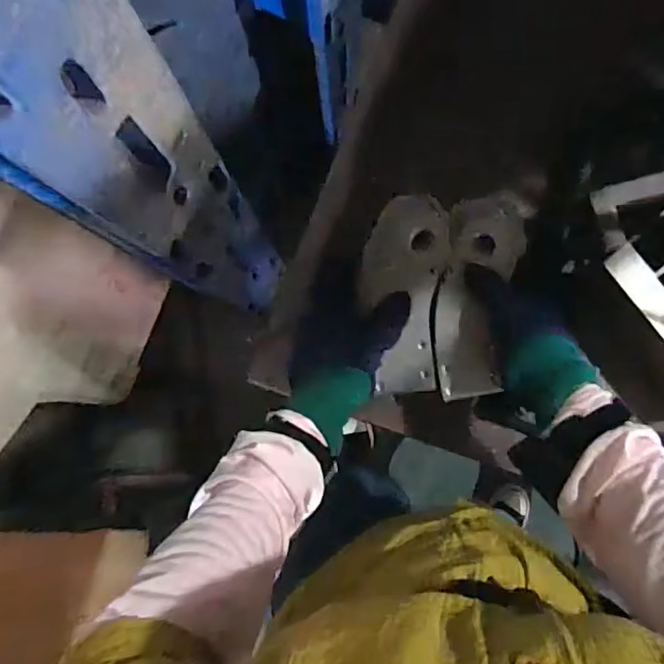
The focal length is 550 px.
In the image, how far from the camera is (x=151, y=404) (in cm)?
131.4

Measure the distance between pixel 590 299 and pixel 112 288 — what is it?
773 mm

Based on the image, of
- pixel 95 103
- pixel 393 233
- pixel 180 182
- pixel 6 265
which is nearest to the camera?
pixel 95 103

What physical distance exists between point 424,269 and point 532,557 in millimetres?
260

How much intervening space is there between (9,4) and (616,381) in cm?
57.4

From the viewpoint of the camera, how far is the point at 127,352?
116.0 cm

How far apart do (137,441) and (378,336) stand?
3.054 feet

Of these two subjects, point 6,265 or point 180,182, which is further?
point 6,265

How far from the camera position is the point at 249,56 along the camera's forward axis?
94.9 cm

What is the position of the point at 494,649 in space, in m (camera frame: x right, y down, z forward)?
(0.075, 0.142, 0.245)

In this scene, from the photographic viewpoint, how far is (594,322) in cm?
55.6

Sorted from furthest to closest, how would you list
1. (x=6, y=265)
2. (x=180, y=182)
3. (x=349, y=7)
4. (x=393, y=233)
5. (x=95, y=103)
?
(x=349, y=7) > (x=6, y=265) > (x=180, y=182) > (x=393, y=233) > (x=95, y=103)

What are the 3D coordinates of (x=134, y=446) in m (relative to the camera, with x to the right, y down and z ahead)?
(-0.408, 0.242, 1.294)

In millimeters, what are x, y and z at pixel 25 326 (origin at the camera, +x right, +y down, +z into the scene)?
(-393, -11, 808)

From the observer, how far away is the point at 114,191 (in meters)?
0.531

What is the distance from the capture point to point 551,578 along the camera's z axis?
1.252 feet

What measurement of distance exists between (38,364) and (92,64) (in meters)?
0.562

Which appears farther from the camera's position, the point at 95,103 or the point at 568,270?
the point at 568,270

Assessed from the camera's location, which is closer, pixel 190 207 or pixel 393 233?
pixel 393 233

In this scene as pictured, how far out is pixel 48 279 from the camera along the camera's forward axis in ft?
2.684

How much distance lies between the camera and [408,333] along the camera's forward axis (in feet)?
1.688

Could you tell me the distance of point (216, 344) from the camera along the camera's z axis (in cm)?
134.6

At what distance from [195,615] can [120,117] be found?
379mm
